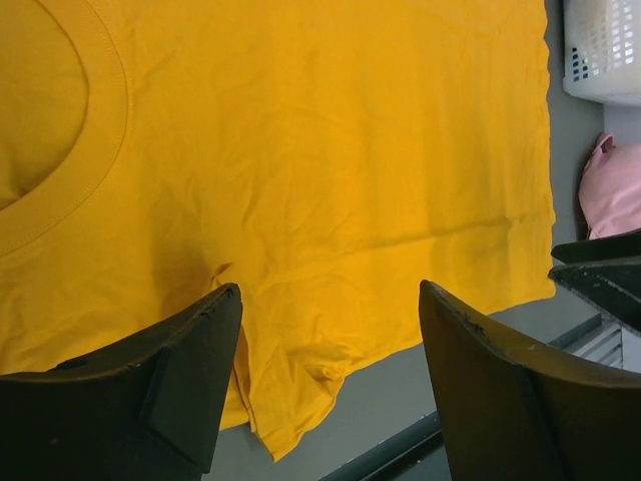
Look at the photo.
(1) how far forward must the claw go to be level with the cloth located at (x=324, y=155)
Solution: 6.8 inches
